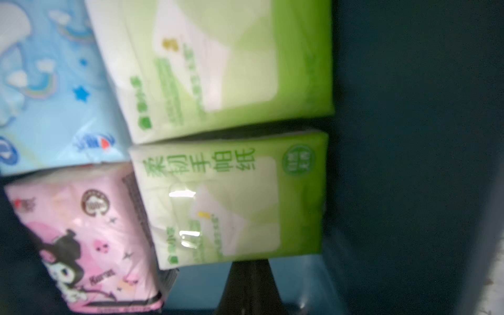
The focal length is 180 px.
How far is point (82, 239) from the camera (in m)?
0.073
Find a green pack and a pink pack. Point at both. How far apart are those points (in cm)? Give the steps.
Green pack: at (233, 197), depth ≈ 6.4 cm
Pink pack: at (79, 208), depth ≈ 6.9 cm
Offset across the image ≈ 6.1 cm
Depth offset = 6.9 - 6.4 = 0.5 cm
Total distance = √(offset across the image² + depth offset²) = √(6.1² + 0.5²) = 6.1 cm
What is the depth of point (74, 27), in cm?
5.1
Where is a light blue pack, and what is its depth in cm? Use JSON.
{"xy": [63, 126], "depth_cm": 5.8}
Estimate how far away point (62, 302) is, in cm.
9.3
